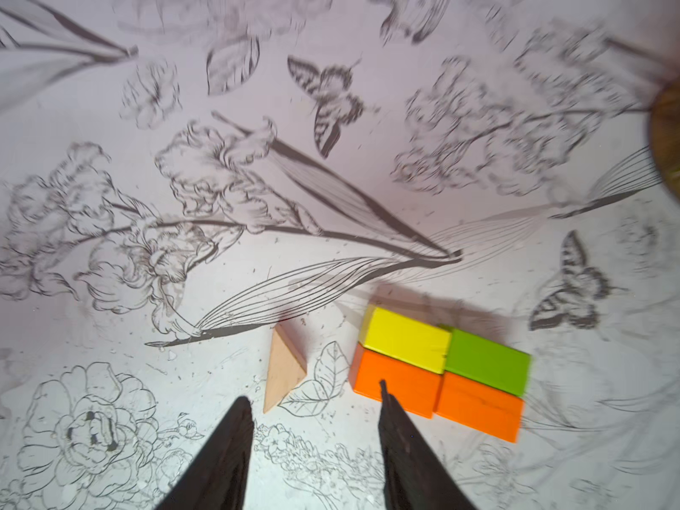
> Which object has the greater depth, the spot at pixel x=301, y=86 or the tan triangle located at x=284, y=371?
The spot at pixel x=301, y=86.
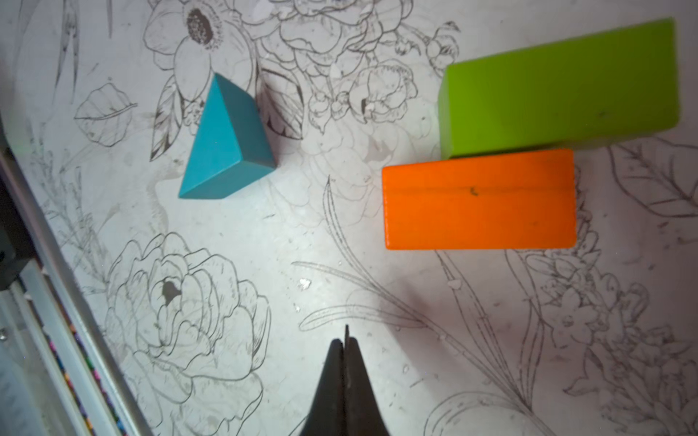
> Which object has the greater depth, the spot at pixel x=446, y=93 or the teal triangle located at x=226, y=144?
The teal triangle located at x=226, y=144.
